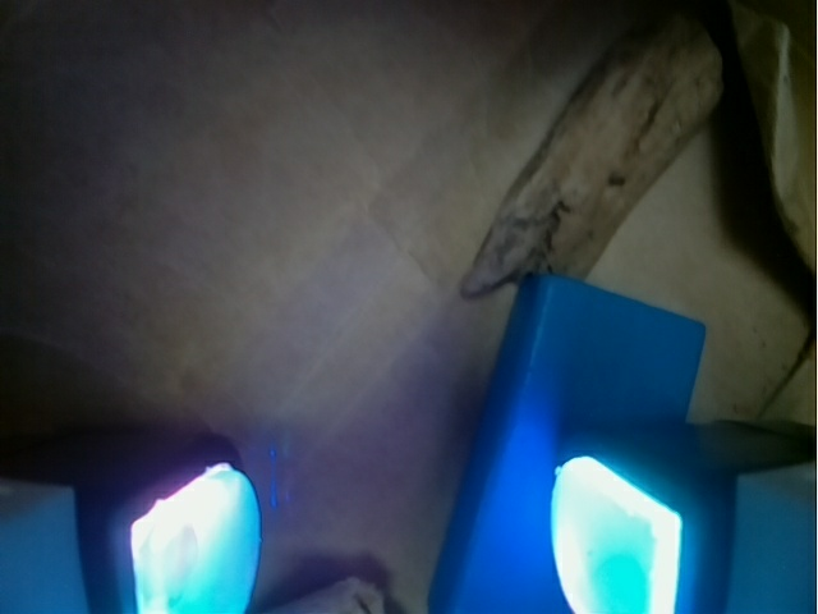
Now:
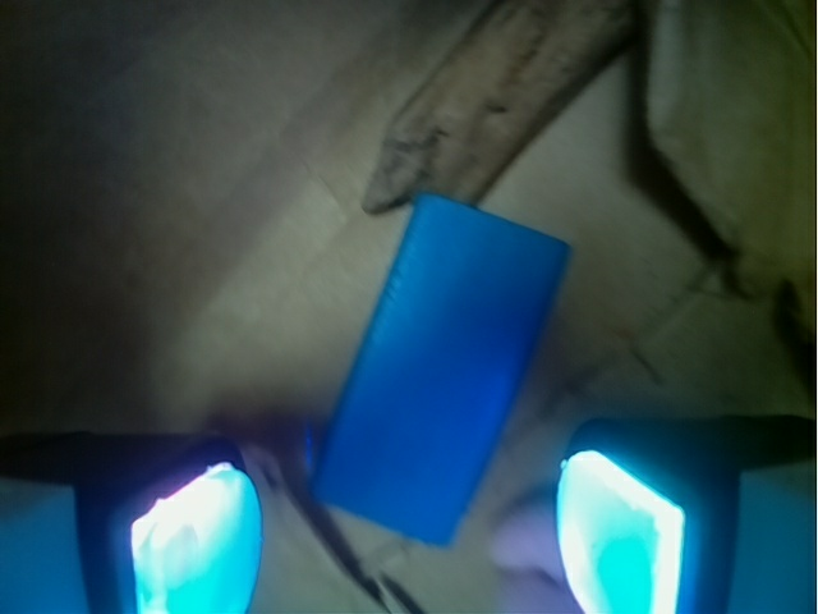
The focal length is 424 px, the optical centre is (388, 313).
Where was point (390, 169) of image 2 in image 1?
[503, 248]
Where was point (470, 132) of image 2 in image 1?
[591, 202]
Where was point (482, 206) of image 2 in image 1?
[584, 280]
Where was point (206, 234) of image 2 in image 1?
[278, 323]
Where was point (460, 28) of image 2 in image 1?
[552, 95]
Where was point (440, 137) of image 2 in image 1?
[560, 212]
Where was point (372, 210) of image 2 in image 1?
[474, 292]
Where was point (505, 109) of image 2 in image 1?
[624, 181]
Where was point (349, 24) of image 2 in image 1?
[442, 90]
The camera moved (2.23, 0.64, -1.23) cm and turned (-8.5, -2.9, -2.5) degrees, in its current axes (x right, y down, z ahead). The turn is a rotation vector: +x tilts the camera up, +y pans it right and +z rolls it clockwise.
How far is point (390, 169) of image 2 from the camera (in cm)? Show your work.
Same point in image 1: (503, 248)
Lens distortion: small
Without the rotation = (503, 248) rotated by (8.5, 2.9, 2.5) degrees = (535, 186)
Disparity in x = 535 − 390 = 145 px
Pixels from centre = 535 − 388 = 147 px
Depth = (focal length × move right − pixels from centre × move ahead) / disparity = (424 × 2.23 − 147 × (-1.23)) / 145 = (945.52 − (-180.81)) / 145 = 1126.33 / 145 = 7.8 cm
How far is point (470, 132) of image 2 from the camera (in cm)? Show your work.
Same point in image 1: (591, 202)
Lens distortion: small
Without the rotation = (591, 202) rotated by (8.5, 2.9, 2.5) degrees = (636, 138)
Disparity in x = 636 − 470 = 166 px
Pixels from centre = 636 − 388 = 248 px
Depth = (focal length × move right − pixels from centre × move ahead) / disparity = (424 × 2.23 − 248 × (-1.23)) / 166 = (945.52 − (-305.04)) / 166 = 1250.56 / 166 = 7.5 cm
